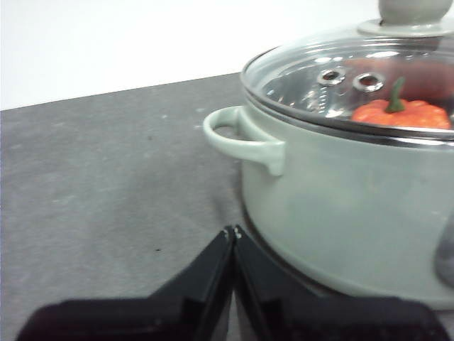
Need the left-right offset of the lid at pixel (333, 77) wrt the fingertips. Report lengths in millimeters. Tell me briefly.
Answer: 100 millimeters right.
how far forward along the tool axis is the lid at pixel (333, 77) relative to the finger tips
Report lengths in millimeters. Tell me briefly.
Answer: 216 millimeters more.
